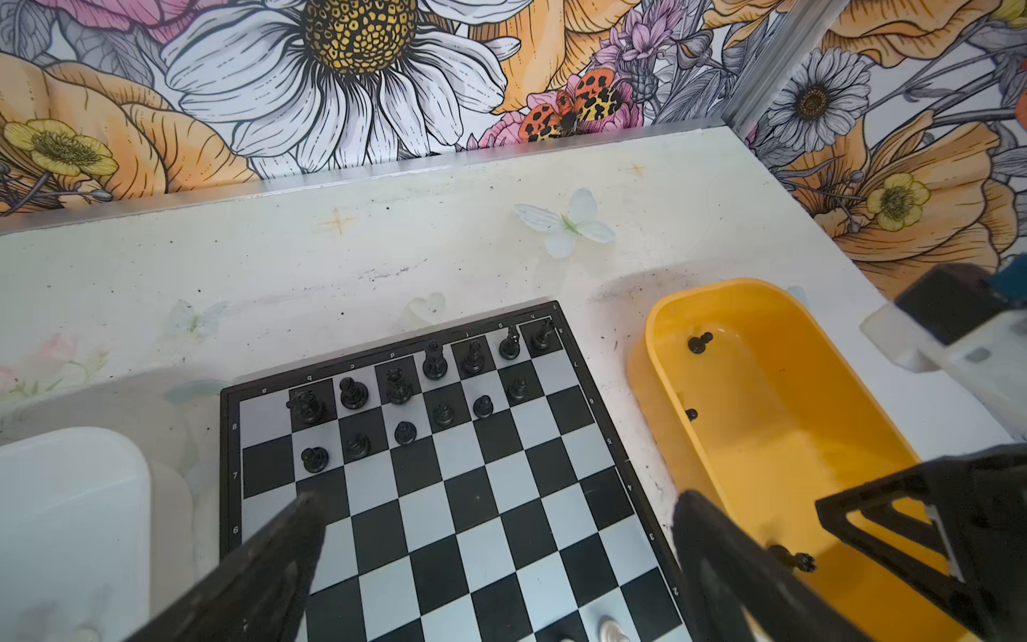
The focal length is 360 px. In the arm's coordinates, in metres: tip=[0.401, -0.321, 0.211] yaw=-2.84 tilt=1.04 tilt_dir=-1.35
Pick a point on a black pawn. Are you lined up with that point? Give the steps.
Black pawn: pixel (315, 456)
Spot straight below the gripper: (464, 542)
Offset right in the image ~ -0.103 m
Offset up in the image ~ 0.047 m
Image right, in the arm's axes = (cos(yaw), sin(yaw)) = (cos(-2.84), sin(-2.84)) = (-0.955, -0.297)
Image up, in the arm's axes = (-sin(yaw), cos(yaw)) = (0.297, -0.955)
Move = offset right * image right + offset up * image up = -0.103 * (-0.955, -0.297) + 0.047 * (0.297, -0.955) = (0.112, -0.014) m
Target = tip + move = (0.401, -0.321) + (0.112, -0.014) = (0.513, -0.335) m
Distance to move = sqrt(0.112**2 + (-0.014)**2) = 0.113 m
Lined up (within 0.02 m)? 0.113 >= 0.02, so no
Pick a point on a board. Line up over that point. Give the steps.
Board: pixel (493, 533)
Spot straight below the gripper: (464, 542)
Offset right in the image ~ 0.020 m
Offset up in the image ~ 0.004 m
Image right, in the arm's axes = (cos(yaw), sin(yaw)) = (cos(-2.84), sin(-2.84)) = (-0.955, -0.297)
Image up, in the arm's axes = (-sin(yaw), cos(yaw)) = (0.297, -0.955)
Move = offset right * image right + offset up * image up = 0.020 * (-0.955, -0.297) + 0.004 * (0.297, -0.955) = (-0.018, -0.010) m
Target = tip + move = (0.401, -0.321) + (-0.018, -0.010) = (0.383, -0.331) m
Distance to move = sqrt((-0.018)**2 + (-0.010)**2) = 0.021 m
Lined up to begin with (within 0.02 m)? 0.021 >= 0.02, so no
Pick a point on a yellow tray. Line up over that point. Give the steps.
Yellow tray: pixel (789, 435)
Spot straight below the gripper: (464, 542)
Offset right in the image ~ 0.289 m
Offset up in the image ~ 0.074 m
Image right, in the arm's axes = (cos(yaw), sin(yaw)) = (cos(-2.84), sin(-2.84)) = (-0.955, -0.297)
Image up, in the arm's axes = (-sin(yaw), cos(yaw)) = (0.297, -0.955)
Move = offset right * image right + offset up * image up = 0.289 * (-0.955, -0.297) + 0.074 * (0.297, -0.955) = (-0.254, -0.157) m
Target = tip + move = (0.401, -0.321) + (-0.254, -0.157) = (0.147, -0.478) m
Distance to move = sqrt((-0.254)**2 + (-0.157)**2) = 0.299 m
Lined up to begin with (within 0.02 m)? 0.299 >= 0.02, so no
